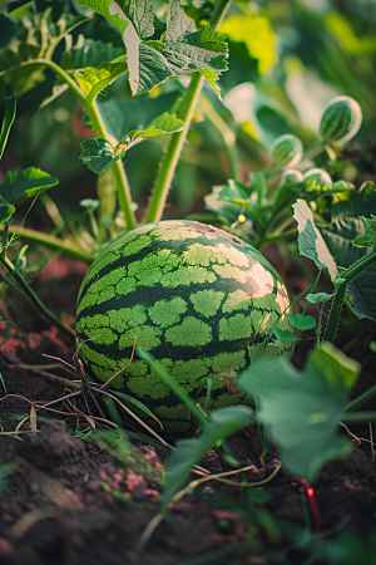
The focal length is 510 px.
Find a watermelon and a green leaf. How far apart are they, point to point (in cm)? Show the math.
Watermelon: pixel (179, 317), depth ≈ 60.1 cm
Green leaf: pixel (302, 406), depth ≈ 41.2 cm
Offset in the image plane ≈ 11.8 cm
Depth offset = 60.1 - 41.2 = 18.9 cm
Straight-line distance = sqrt(offset in the image plane^2 + depth offset^2) = sqrt(11.8^2 + 18.9^2) = 22.3 cm
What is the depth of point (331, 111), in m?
0.848
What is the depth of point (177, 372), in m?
0.599
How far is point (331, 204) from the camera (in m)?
0.802
